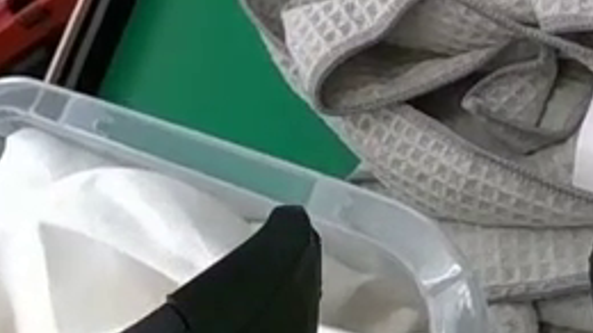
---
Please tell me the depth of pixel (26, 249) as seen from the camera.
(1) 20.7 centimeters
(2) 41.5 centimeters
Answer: 1
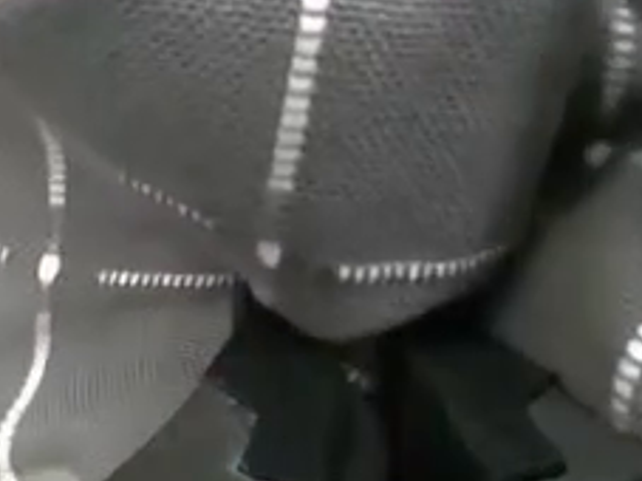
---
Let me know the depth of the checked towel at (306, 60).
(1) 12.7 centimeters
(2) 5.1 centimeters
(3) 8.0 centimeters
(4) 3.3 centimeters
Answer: 3
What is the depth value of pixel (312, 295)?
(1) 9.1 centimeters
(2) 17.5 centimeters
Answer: 1
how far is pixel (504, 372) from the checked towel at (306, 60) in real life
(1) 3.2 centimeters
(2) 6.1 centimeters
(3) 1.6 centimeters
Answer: 1
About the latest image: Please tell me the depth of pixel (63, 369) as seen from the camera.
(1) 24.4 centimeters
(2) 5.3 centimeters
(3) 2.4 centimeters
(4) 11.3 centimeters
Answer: 4
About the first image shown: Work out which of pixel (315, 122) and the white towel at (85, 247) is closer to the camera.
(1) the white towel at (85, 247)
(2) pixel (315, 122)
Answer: 1
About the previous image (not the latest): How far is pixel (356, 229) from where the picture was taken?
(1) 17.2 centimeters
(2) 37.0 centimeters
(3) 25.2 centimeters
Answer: 1
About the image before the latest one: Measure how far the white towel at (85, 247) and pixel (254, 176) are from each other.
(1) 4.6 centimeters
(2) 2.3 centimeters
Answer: 1
